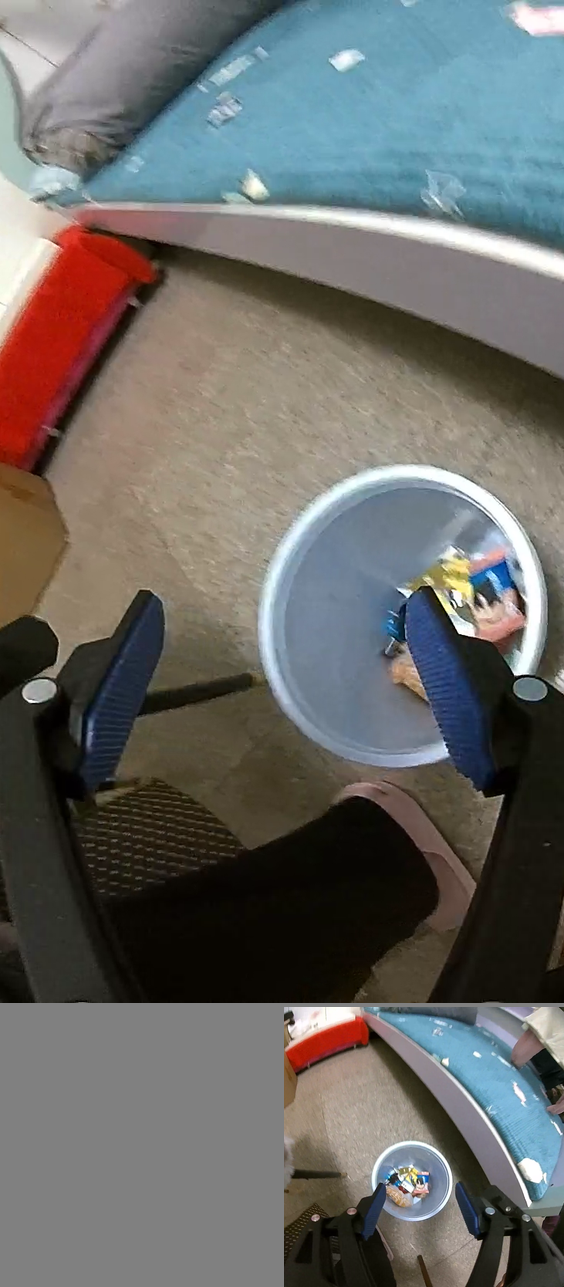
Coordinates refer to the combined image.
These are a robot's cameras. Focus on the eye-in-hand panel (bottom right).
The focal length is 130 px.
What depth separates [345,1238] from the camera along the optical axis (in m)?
0.045

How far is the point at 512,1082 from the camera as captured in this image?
452mm

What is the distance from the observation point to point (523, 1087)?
0.480 meters

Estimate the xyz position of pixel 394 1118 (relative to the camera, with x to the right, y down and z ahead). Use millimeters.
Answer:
(-169, -165, 735)

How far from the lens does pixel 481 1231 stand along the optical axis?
0.061 meters

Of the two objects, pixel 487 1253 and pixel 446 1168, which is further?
pixel 446 1168

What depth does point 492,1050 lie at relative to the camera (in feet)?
1.931

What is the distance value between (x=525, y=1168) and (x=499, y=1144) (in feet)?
0.349

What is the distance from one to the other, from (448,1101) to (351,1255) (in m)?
0.482

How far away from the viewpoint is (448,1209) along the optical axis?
62.3 cm

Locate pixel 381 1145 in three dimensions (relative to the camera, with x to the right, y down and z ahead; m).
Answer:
(-0.219, -0.008, 0.663)

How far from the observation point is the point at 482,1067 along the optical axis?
416 mm

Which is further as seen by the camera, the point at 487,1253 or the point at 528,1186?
the point at 528,1186

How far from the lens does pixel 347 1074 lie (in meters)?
0.785

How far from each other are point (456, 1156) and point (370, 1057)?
108.6 cm

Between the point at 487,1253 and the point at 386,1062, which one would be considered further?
the point at 386,1062

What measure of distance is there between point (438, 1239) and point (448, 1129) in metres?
0.626
